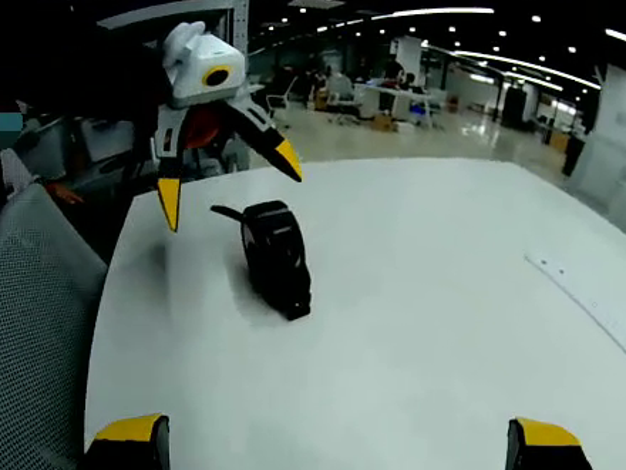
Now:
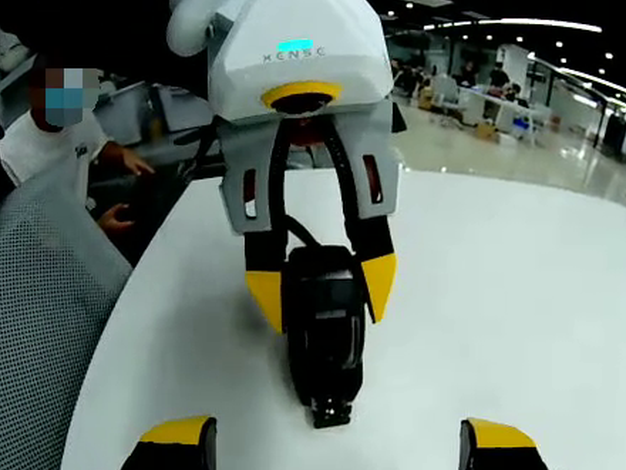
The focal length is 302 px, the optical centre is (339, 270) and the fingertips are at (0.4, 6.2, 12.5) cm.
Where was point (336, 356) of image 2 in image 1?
[292, 251]
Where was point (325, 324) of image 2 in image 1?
[280, 235]
